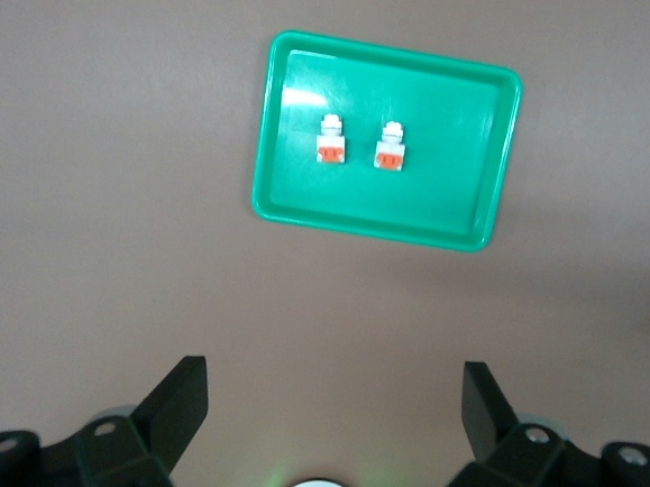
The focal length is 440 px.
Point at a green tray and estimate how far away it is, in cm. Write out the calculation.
Position in the image: (455, 106)
Edge pixels: (261, 122), (505, 164)
Size in pixels = sqrt((505 - 261)^2 + (164 - 122)^2) = 248 px
Actual size ≈ 33.5 cm
Depth = focal length * actual size / size in pixels = 440 * 33.5 / 248 = 59.4 cm
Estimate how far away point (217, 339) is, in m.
0.658
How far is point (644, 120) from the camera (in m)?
0.611
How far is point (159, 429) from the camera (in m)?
0.118
